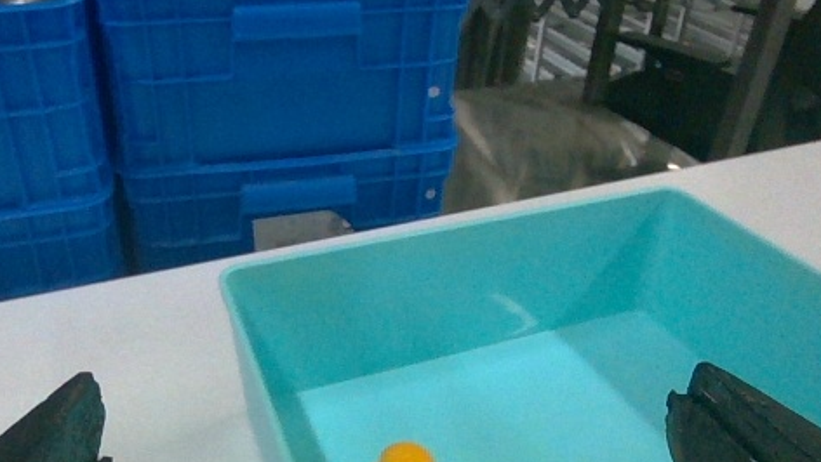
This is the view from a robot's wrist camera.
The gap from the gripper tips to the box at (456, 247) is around 34.3 centimeters.
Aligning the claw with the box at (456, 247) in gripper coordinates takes 6.7 centimeters to the right and 16.4 centimeters down.
